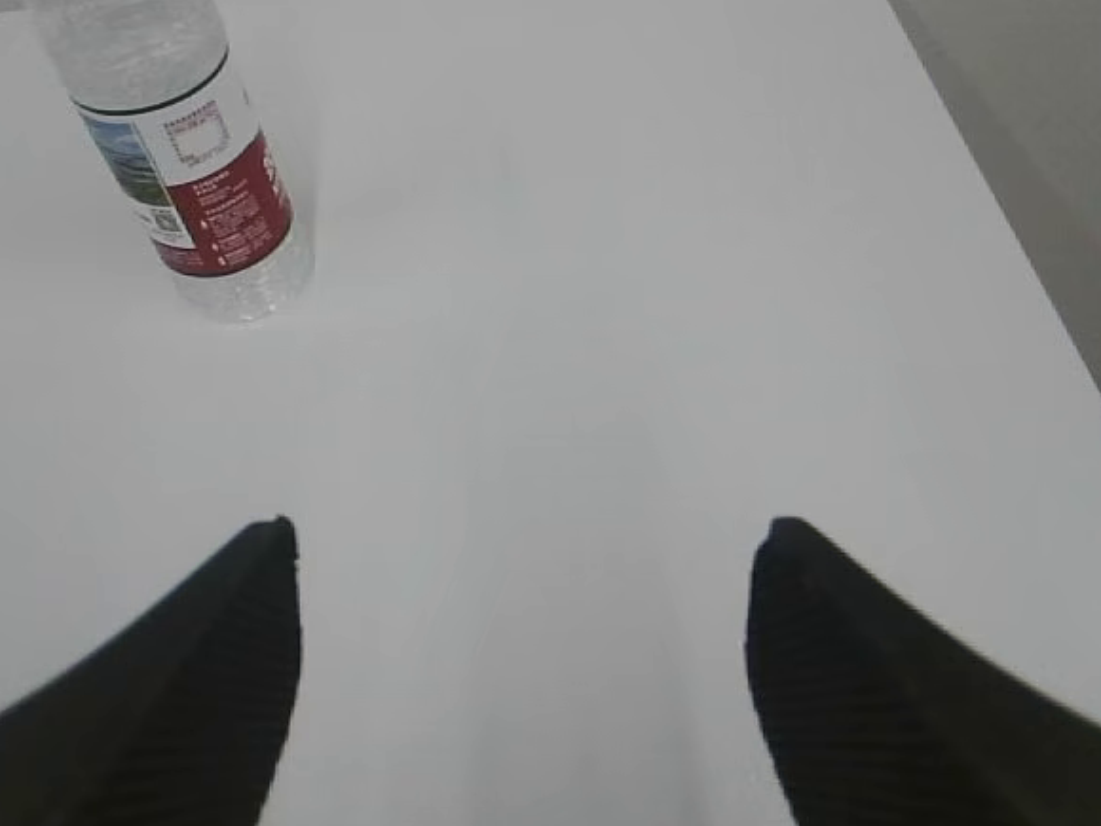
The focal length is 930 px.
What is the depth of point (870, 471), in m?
0.372
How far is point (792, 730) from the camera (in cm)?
10.2
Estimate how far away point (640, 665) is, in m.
0.329
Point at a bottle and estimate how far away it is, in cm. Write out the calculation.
Position in the image: (124, 12)
Edge pixels: (98, 144), (240, 81)
Span in the image = sqrt((240 - 98)^2 + (144 - 81)^2) = 155 px
True span ≈ 5.9 cm
Depth = focal length * true span / span in the image = 930 * 5.9 / 155 = 35.4 cm
